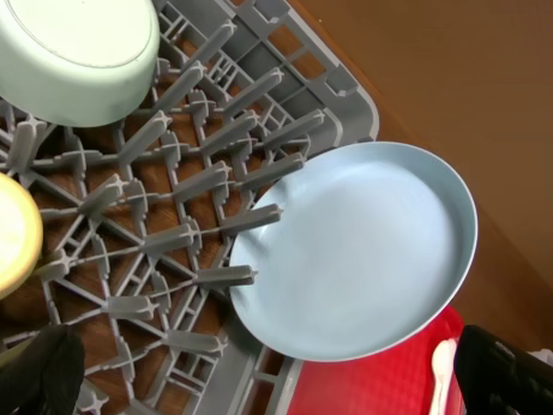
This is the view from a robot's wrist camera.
The distance from the camera to the point at (353,13) comes out to 509 mm.
The depth of the point at (533,54) is 478 mm.
Measured from the camera, the closer of the point at (256,265) and the point at (443,70) is the point at (256,265).
Given the point at (149,259) and the point at (496,85), the farther one from the lens is the point at (496,85).
